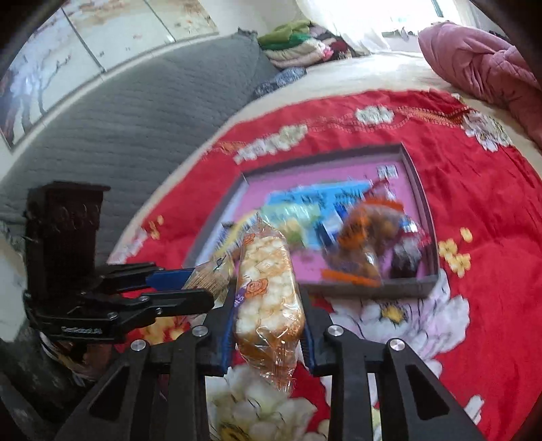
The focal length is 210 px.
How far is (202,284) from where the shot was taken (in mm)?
159

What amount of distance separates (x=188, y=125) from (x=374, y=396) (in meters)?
1.036

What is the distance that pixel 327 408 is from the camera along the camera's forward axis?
0.120m

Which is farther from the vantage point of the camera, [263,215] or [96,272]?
[263,215]

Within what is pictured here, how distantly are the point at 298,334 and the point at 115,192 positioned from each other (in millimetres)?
765

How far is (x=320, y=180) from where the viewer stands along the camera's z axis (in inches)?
12.27

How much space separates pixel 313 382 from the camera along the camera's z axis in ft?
0.466

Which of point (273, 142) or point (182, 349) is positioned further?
point (273, 142)

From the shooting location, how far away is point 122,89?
1.739 feet

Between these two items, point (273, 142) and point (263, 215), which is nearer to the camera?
point (263, 215)

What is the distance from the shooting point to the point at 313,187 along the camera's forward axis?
0.308m

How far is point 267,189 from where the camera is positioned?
1.185ft

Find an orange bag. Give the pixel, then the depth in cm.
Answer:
[366, 244], 15.1 cm

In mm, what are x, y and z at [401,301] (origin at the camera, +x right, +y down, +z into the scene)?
(118, 57, 152)

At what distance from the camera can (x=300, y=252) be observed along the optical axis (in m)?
0.239

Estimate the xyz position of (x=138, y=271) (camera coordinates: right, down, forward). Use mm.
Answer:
(-124, 32, 169)

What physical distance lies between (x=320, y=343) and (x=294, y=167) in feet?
1.050

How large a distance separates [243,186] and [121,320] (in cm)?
33.7
